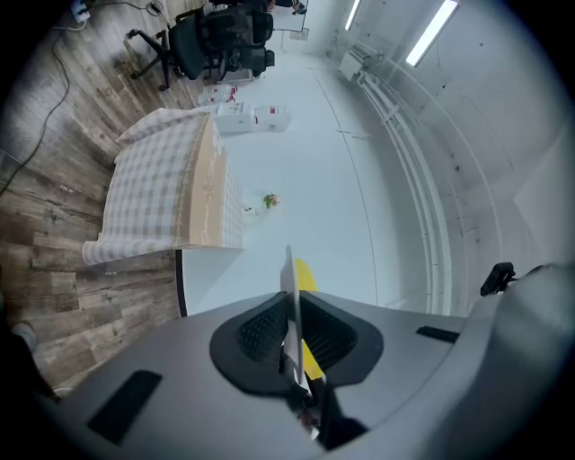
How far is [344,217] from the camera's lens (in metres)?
1.49

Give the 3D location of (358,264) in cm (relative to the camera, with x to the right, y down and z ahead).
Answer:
(77.1, 43.6, 137.4)

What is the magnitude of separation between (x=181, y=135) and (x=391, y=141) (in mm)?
3214

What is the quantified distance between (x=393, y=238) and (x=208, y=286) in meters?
2.22

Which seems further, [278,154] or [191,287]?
[278,154]

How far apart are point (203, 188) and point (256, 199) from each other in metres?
0.83

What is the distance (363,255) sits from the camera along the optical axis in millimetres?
1405

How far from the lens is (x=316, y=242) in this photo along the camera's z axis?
138.8 cm

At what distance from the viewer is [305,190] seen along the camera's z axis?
60.14 inches

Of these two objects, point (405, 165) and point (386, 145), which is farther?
point (386, 145)

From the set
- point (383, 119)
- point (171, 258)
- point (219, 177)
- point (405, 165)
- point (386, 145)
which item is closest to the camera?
point (219, 177)

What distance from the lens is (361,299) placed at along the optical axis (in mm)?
1286

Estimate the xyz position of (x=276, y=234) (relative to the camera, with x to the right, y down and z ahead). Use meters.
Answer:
(-0.123, 0.098, 1.367)

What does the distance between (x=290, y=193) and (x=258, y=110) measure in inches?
50.92

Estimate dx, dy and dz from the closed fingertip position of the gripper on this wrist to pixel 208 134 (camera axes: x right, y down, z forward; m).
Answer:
(-0.395, -0.497, 0.421)

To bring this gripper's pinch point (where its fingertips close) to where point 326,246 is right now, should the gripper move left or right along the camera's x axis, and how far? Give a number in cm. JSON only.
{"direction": "right", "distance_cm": 39.4}

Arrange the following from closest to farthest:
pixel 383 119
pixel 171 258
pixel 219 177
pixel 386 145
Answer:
pixel 219 177 < pixel 171 258 < pixel 383 119 < pixel 386 145

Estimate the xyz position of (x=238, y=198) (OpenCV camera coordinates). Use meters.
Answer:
(-0.449, -0.246, 1.170)

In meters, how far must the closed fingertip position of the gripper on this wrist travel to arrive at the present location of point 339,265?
1.40

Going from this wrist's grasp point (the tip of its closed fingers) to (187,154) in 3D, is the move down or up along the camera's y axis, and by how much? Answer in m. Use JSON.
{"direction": "up", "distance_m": 0.349}

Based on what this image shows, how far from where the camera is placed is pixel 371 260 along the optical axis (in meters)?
1.40

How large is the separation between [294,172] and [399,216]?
158.1cm

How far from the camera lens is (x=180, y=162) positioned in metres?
0.44

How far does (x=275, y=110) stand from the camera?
1.52 metres

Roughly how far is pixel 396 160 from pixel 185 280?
11.589ft

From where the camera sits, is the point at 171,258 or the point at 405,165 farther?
the point at 405,165

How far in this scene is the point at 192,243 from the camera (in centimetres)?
41.5
